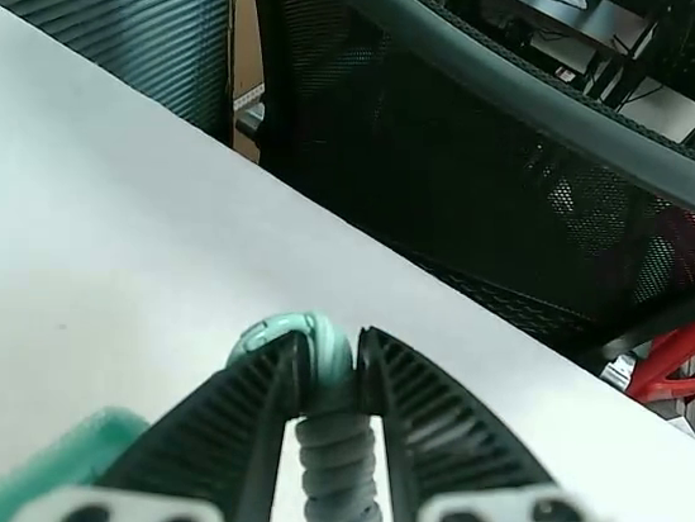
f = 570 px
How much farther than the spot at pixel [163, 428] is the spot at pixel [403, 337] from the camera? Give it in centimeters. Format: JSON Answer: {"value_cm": 29.7}
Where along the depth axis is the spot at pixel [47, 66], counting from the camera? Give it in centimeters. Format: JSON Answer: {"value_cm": 45.9}
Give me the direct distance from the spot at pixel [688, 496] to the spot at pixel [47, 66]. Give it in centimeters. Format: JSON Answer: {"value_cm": 56.9}
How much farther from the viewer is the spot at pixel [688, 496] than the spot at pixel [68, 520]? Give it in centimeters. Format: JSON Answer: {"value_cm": 30.8}
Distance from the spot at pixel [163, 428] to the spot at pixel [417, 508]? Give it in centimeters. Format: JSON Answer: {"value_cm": 4.5}
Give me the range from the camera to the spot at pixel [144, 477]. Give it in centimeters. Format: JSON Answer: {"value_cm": 8.7}
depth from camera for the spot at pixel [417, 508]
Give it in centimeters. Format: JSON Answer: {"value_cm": 8.0}
